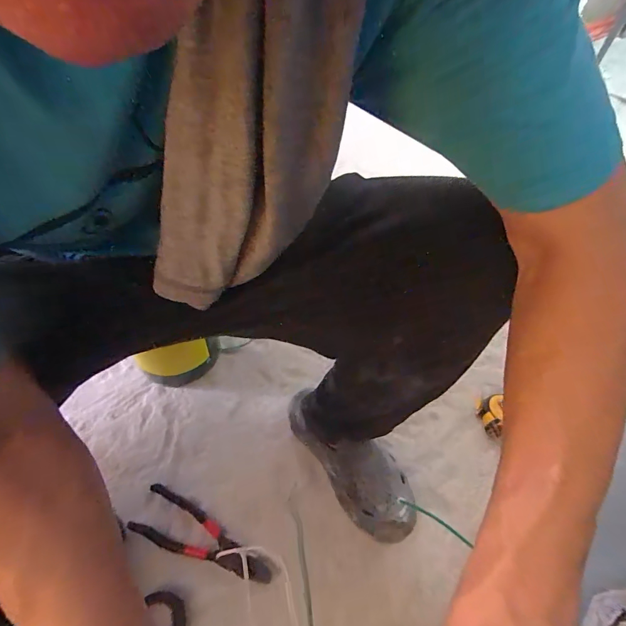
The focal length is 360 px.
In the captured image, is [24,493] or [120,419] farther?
[120,419]

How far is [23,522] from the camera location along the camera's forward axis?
0.234 meters

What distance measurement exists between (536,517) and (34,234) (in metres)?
0.336

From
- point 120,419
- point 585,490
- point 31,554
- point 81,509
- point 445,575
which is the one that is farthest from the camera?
point 120,419

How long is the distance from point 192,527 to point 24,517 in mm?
376

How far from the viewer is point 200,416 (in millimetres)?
686

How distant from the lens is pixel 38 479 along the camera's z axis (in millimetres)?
250

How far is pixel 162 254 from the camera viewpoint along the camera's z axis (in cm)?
26.2

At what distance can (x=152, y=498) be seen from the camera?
0.577 metres

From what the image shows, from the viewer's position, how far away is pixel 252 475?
24.41 inches

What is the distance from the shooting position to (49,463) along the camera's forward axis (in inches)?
10.30

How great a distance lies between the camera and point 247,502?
590 mm

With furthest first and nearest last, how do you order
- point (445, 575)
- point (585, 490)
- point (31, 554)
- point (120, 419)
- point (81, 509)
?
1. point (120, 419)
2. point (445, 575)
3. point (81, 509)
4. point (31, 554)
5. point (585, 490)

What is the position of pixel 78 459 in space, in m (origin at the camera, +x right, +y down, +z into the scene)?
(-0.183, 0.114, 0.284)

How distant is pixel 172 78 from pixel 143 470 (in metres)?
0.601

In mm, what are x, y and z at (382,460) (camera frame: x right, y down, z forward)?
(112, 238, 590)

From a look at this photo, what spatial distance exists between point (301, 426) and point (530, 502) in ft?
1.493

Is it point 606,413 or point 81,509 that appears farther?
point 81,509

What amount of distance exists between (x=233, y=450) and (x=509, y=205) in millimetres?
585

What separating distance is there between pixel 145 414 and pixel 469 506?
1.975 ft

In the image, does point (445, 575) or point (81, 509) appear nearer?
point (81, 509)

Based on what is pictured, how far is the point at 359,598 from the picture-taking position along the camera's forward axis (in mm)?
548

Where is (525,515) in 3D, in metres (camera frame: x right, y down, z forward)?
(0.118, 0.112, 0.203)
